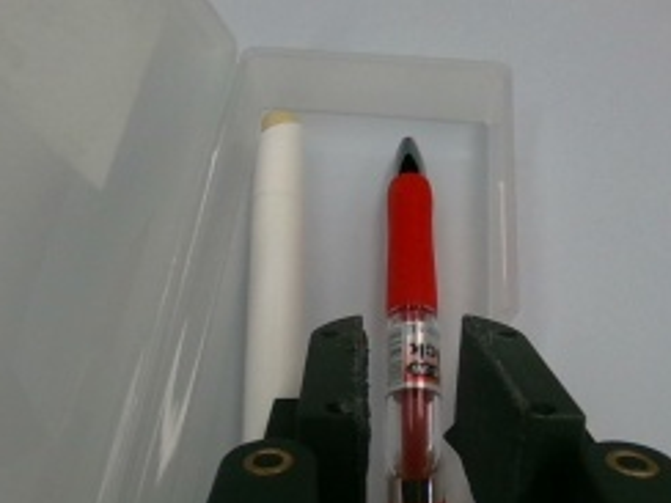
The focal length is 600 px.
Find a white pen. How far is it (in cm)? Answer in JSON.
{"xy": [276, 273], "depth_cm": 13.9}
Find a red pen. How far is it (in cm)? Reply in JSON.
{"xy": [411, 246], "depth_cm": 14.1}
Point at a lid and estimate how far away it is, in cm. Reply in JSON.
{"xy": [53, 246], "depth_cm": 11.3}
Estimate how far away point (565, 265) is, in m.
0.15
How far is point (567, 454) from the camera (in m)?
0.07
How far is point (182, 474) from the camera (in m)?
0.13
